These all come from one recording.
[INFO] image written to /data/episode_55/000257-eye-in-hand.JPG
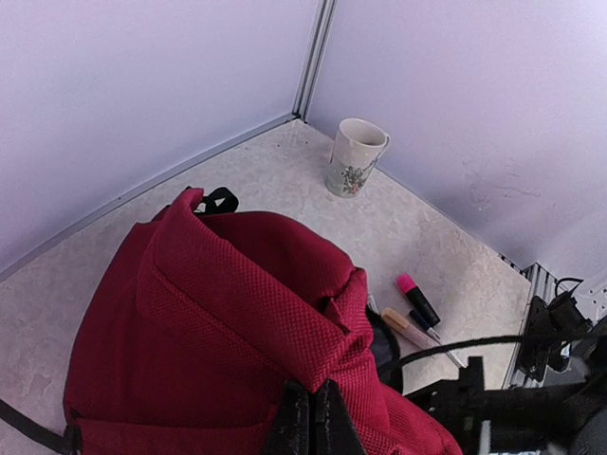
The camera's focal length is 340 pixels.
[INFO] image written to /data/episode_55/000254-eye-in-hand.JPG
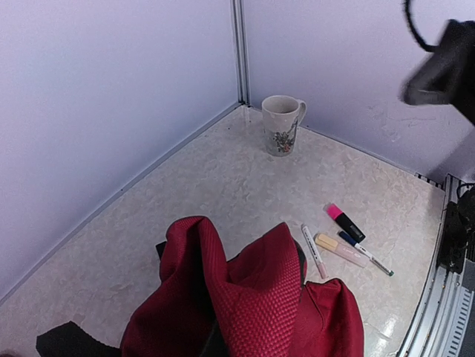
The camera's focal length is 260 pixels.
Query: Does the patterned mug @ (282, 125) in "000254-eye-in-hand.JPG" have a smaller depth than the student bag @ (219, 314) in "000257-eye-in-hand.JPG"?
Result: no
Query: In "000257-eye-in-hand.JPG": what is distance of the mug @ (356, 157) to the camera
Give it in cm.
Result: 59.2
